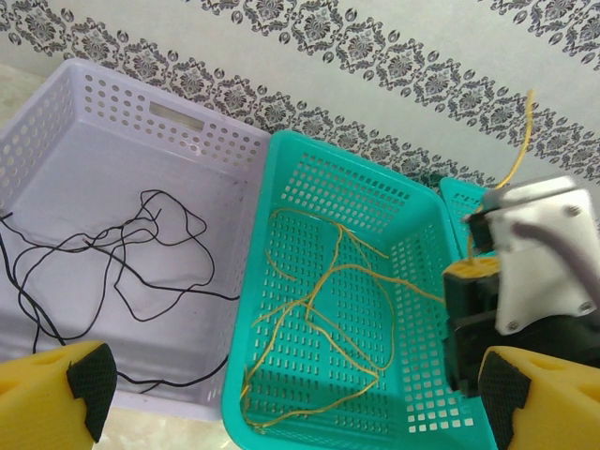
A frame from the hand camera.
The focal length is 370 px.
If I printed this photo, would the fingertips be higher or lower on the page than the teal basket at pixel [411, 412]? The fingertips are higher in the photo.
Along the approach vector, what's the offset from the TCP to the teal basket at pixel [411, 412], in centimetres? About 21.0 centimetres, forward only.
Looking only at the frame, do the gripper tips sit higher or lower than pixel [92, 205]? In the frame, the gripper tips appear lower than pixel [92, 205].
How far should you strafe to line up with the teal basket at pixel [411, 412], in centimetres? My estimate is 12.9 centimetres to the right.
